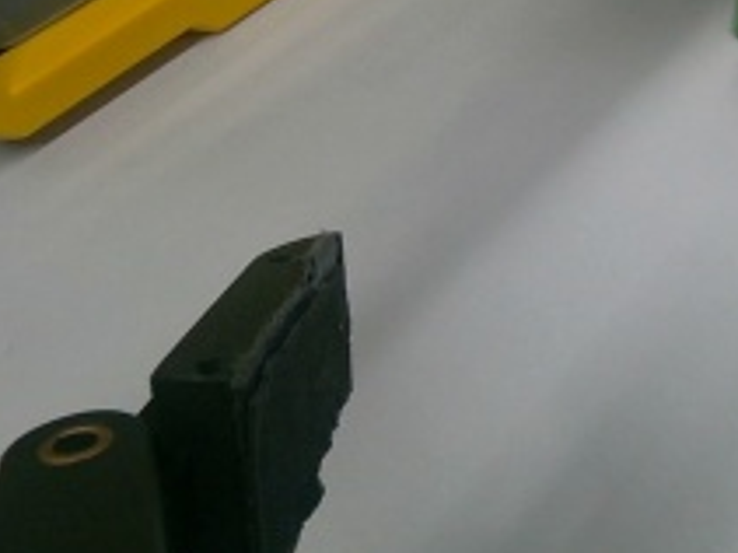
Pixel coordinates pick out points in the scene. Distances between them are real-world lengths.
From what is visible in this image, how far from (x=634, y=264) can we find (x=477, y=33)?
9.8 cm

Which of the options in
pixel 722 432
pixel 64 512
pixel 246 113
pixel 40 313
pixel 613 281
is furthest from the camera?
pixel 246 113

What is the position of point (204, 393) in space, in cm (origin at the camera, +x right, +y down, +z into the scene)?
(-1.4, 1.0, 7.2)

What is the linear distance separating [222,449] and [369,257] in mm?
142

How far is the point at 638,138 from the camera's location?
21.5 cm

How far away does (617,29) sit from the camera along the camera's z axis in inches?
9.31

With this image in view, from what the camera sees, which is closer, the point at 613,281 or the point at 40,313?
the point at 613,281

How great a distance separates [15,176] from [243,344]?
0.646 ft

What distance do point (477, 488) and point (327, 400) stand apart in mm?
97

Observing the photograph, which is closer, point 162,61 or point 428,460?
point 428,460

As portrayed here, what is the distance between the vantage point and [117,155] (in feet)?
0.805

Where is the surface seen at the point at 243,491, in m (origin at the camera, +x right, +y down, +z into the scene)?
(-0.011, 0.019, 0.073)

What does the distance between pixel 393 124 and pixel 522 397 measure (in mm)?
95

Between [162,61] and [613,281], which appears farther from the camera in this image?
[162,61]

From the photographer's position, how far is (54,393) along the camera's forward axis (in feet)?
0.691

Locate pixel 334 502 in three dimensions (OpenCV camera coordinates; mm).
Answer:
(-7, 52, 183)

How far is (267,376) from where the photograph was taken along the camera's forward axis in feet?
0.248

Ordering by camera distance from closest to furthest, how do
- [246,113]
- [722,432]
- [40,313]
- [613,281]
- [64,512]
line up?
[64,512] → [722,432] → [613,281] → [40,313] → [246,113]

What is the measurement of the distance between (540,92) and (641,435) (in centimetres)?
11.0

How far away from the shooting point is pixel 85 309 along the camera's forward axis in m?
0.221

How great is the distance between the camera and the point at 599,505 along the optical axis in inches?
6.70

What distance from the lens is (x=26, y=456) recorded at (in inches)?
2.86

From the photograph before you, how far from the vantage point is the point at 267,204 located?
227 millimetres
